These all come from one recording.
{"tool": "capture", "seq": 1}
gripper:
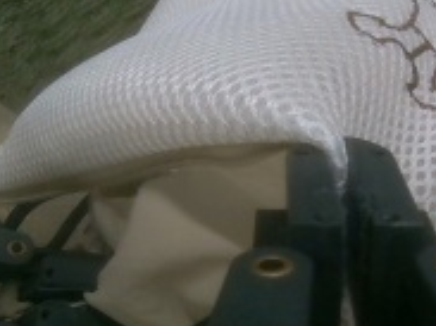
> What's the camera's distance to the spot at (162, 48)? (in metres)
Close to 0.150 m.
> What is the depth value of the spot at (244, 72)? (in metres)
Around 0.124 m.
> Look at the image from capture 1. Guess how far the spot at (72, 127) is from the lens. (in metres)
Depth: 0.152 m.
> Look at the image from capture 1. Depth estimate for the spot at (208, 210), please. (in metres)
The camera is 0.130 m from the spot at (208, 210).
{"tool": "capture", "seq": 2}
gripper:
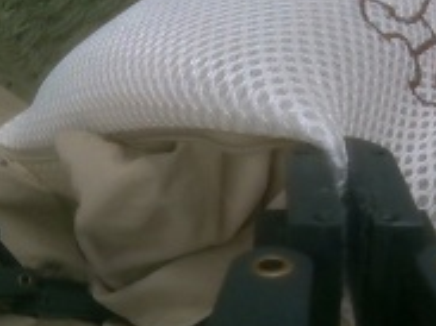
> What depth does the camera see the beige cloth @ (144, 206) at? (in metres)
The camera is 0.134 m from the beige cloth @ (144, 206).
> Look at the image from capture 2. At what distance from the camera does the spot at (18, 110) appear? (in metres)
Around 0.315 m.
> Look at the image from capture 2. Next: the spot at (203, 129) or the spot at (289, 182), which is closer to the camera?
the spot at (289, 182)
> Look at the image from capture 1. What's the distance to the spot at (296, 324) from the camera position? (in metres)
0.060 m, roughly.
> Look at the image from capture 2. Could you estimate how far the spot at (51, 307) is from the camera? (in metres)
It's 0.176 m away.
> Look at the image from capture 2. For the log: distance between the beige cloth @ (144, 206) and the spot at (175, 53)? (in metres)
About 0.040 m, straight-line.
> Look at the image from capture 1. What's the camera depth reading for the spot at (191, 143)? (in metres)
Its depth is about 0.123 m.
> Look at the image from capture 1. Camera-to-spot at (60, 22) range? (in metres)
It's roughly 0.276 m from the lens.
